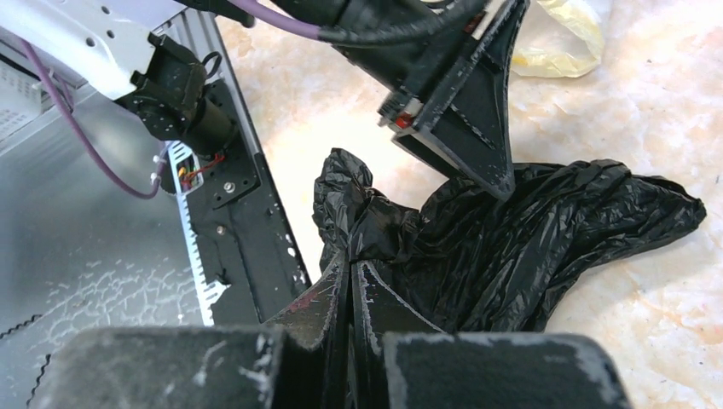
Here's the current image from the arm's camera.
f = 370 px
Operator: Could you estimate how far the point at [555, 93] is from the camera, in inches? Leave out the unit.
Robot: 14.6
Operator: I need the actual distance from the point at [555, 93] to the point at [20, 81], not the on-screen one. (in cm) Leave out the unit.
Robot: 81.9
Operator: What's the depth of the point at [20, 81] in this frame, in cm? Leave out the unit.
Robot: 61.8
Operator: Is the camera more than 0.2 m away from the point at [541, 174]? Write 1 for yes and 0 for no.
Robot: 1
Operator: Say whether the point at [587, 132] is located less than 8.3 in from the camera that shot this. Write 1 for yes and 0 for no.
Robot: 0
